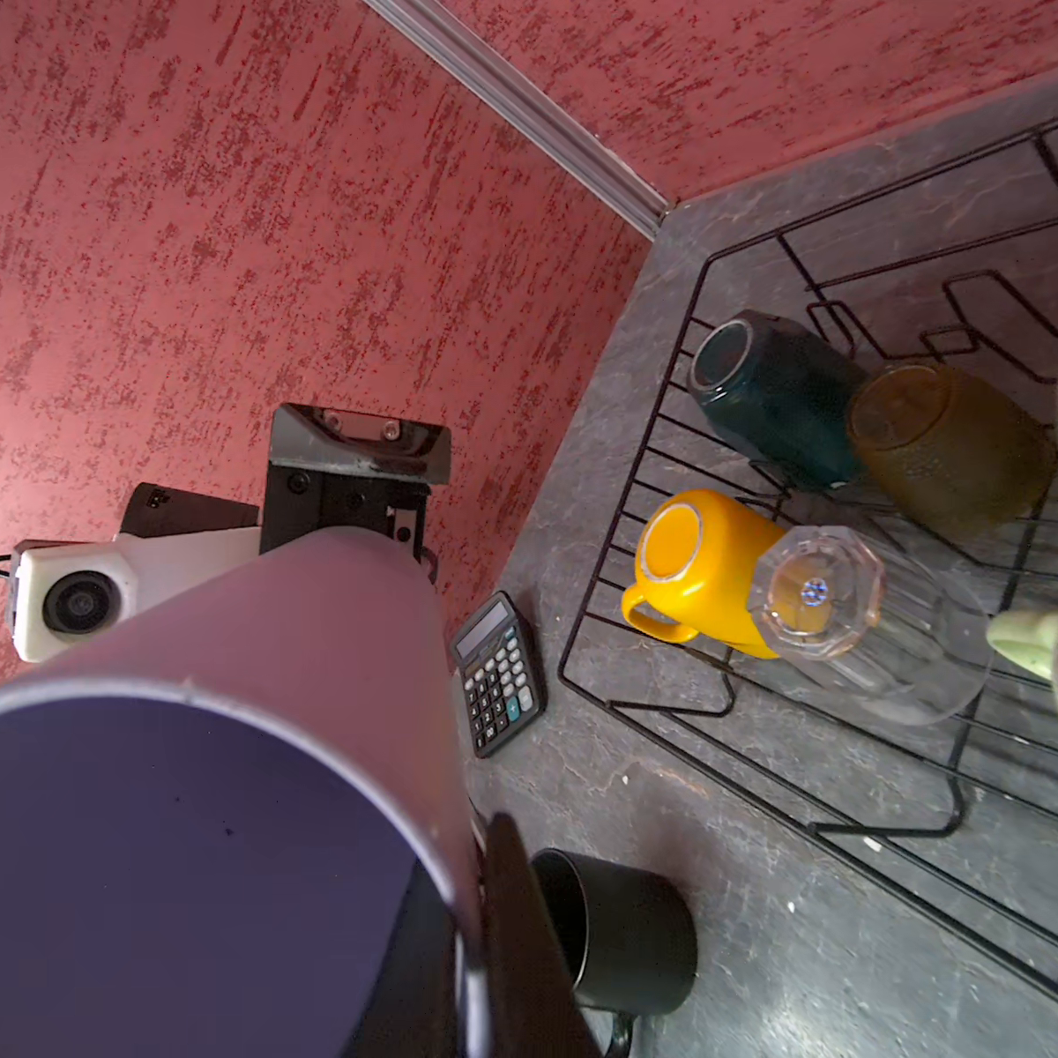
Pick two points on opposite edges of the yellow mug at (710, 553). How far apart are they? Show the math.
Real size: about 8.3 cm
Endpoints: (697, 634), (721, 493)
Apparent size = sqrt((721 - 697)^2 + (634 - 493)^2) = 143 px
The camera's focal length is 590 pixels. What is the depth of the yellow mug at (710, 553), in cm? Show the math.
Depth = focal length * real size / apparent size = 590 * 8.3 / 143 = 34.2 cm
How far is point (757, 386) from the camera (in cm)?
35.5
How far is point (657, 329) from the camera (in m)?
0.691
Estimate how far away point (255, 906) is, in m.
0.133
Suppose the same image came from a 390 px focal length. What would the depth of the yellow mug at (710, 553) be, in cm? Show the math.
Depth = focal length * real size / apparent size = 390 * 8.3 / 143 = 22.6 cm
